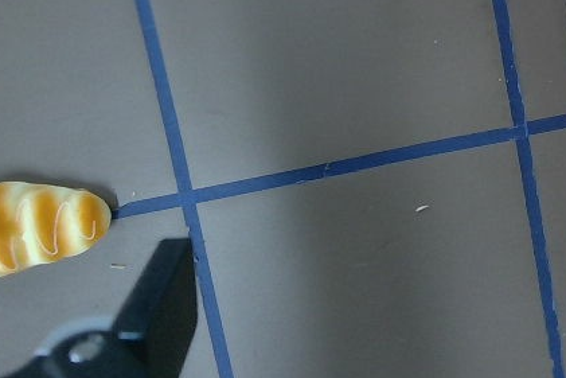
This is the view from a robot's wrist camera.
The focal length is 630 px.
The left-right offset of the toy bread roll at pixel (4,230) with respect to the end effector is 22.7cm to the left.
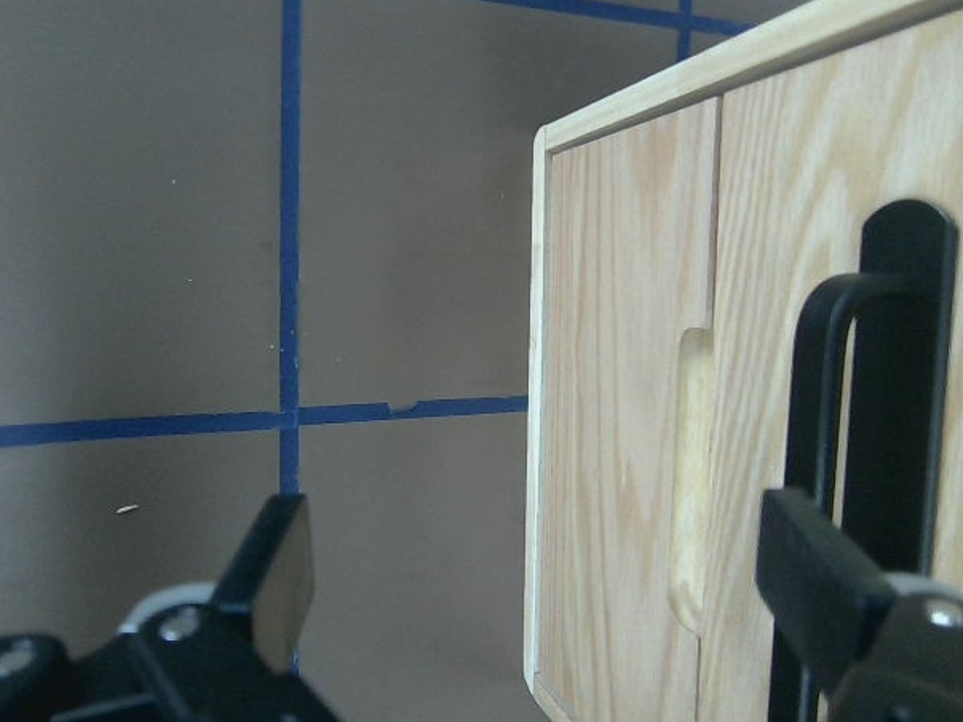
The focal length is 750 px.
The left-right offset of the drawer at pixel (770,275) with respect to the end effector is 8.3cm to the right.
